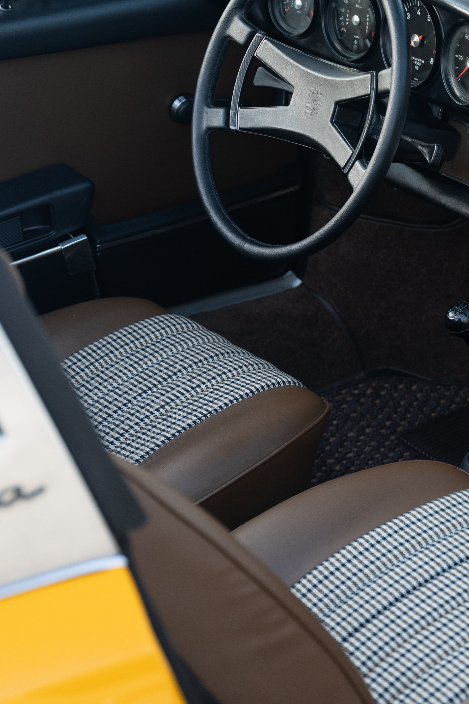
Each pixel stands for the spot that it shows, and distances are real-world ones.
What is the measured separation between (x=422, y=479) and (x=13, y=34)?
1311 millimetres

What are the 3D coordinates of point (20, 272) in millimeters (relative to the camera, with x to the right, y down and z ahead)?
(-446, -166, 2613)

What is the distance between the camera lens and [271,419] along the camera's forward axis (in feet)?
7.12

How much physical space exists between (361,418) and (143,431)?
3.12 ft

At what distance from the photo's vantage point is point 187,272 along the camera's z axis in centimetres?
295

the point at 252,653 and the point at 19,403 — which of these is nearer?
the point at 19,403

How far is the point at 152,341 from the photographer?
7.74 ft

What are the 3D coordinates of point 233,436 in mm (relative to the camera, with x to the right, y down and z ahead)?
(-1, 147, 2135)

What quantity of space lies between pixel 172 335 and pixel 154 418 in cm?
26

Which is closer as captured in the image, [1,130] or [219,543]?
[219,543]

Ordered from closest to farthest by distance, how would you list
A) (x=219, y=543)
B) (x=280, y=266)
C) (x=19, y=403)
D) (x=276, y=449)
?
(x=19, y=403) → (x=219, y=543) → (x=276, y=449) → (x=280, y=266)

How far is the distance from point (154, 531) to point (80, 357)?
4.24 ft

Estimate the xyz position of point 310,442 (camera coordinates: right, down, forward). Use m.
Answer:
(0.14, 0.16, 2.20)

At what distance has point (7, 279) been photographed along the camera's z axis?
928 millimetres

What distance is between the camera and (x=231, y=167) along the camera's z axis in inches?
115

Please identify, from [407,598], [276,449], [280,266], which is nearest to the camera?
[407,598]

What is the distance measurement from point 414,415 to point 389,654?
145 cm

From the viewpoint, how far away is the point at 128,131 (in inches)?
109

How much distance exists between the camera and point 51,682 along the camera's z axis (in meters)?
0.94

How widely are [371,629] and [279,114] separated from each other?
4.06ft

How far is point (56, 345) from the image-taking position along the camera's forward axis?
2.32m

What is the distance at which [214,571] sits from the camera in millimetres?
1105

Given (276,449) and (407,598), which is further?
(276,449)
